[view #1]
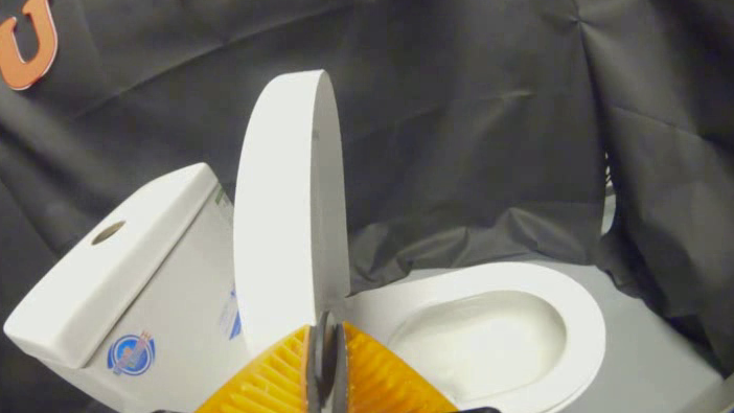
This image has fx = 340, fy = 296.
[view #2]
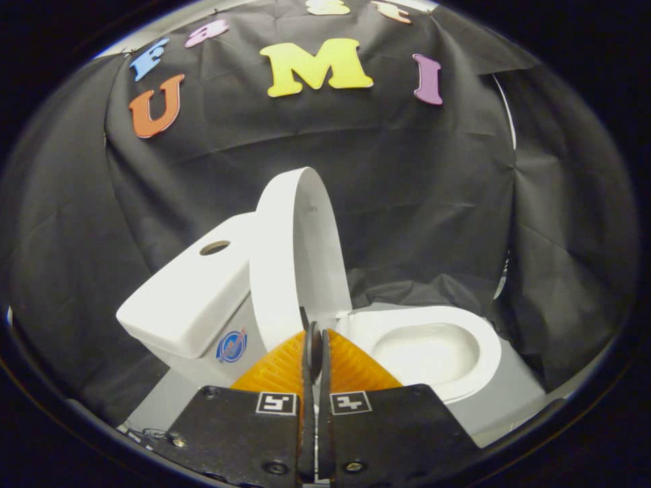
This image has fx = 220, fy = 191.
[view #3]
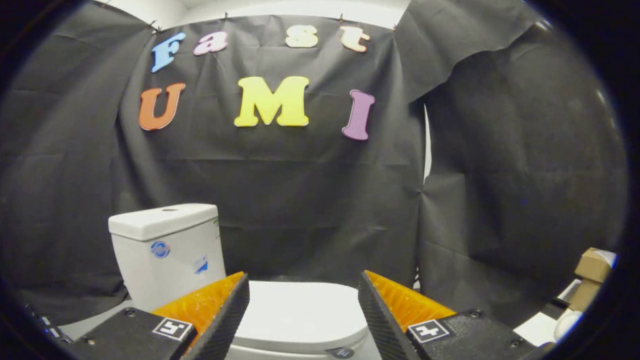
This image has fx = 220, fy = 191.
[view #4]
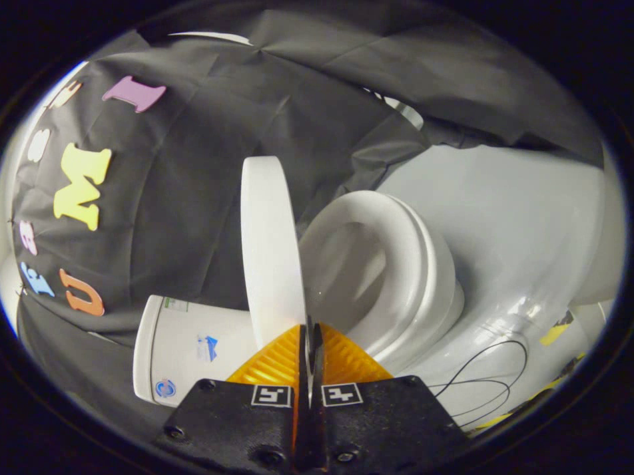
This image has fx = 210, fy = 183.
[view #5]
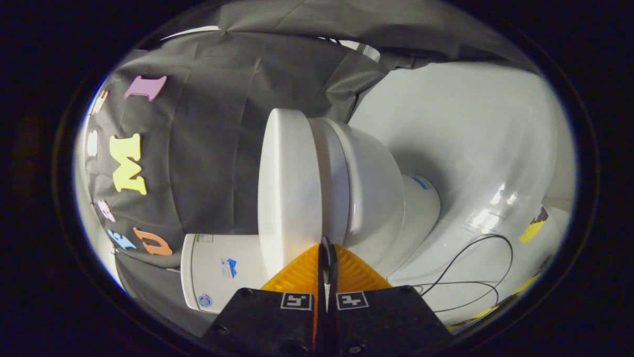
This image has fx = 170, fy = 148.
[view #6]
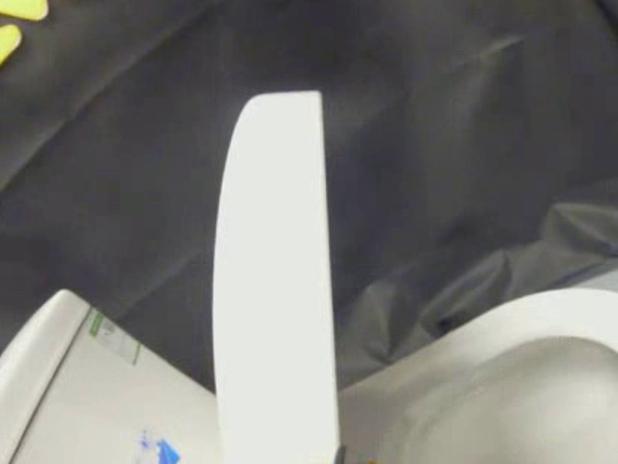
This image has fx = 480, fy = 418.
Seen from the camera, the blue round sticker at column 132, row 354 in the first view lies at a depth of 20.3 cm.
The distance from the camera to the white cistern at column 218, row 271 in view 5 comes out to 37.1 cm.
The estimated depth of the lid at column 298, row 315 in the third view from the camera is 45.2 cm.
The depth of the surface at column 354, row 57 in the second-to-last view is 66.2 cm.
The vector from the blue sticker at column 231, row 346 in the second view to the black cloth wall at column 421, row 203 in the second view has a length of 97.8 cm.
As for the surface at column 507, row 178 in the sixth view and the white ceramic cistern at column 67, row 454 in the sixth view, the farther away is the surface at column 507, row 178 in the sixth view.
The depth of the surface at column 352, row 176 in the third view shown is 118.7 cm.
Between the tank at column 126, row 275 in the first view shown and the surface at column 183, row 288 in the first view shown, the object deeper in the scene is the surface at column 183, row 288 in the first view shown.
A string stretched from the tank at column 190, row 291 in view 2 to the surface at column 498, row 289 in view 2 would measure 145.3 cm.
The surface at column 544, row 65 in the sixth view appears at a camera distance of 85.4 cm.
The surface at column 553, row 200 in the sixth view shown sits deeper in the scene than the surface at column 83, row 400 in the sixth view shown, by 63.2 cm.
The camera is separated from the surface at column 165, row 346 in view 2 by 14.6 cm.
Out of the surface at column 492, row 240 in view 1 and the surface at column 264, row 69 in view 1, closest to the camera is the surface at column 264, row 69 in view 1.
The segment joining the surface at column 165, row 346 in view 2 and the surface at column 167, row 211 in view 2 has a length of 97.3 cm.
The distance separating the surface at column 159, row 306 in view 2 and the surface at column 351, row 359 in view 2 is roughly 21.3 cm.
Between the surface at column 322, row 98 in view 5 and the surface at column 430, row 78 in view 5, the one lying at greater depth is the surface at column 322, row 98 in view 5.
